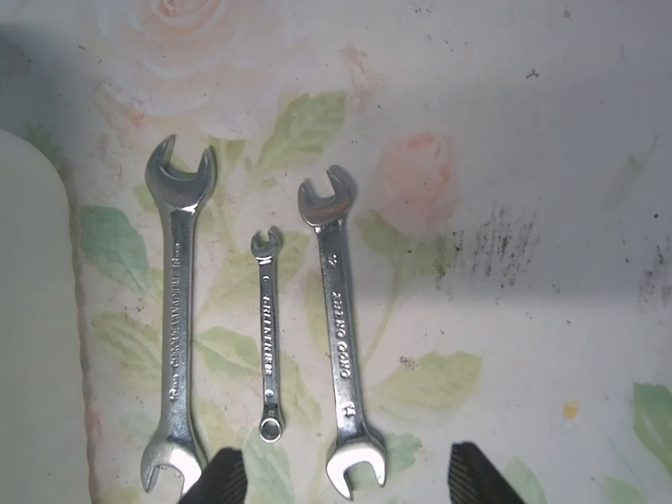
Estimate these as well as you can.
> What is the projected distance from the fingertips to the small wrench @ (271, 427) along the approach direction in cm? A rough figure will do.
Approximately 7 centimetres.
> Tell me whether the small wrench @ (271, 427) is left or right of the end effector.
Left.
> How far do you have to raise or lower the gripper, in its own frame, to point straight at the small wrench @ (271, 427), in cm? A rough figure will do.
8 centimetres down.
